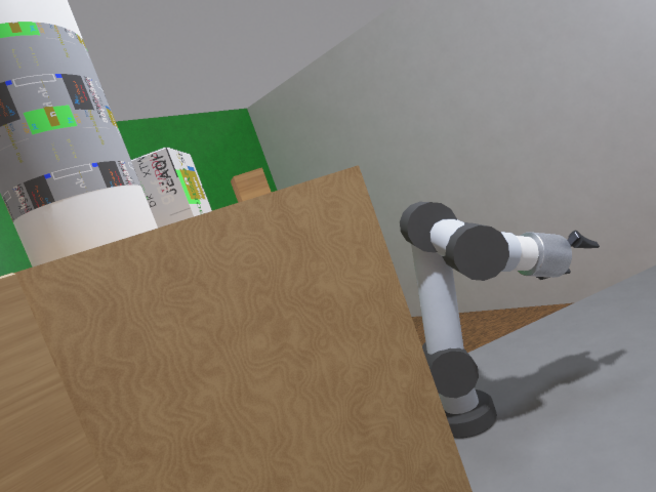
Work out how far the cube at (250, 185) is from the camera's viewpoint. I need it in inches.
14.0 inches.
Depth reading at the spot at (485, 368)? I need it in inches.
39.6 inches.
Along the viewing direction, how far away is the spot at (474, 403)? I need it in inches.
31.7 inches.
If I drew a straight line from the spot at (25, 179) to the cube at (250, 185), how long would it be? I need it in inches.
5.9 inches.
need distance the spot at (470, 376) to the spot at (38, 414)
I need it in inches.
27.7 inches.
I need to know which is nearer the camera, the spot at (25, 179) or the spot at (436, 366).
The spot at (25, 179).
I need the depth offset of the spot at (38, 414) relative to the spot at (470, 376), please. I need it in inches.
-22.2 inches.
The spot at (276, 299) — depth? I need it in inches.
12.3 inches.
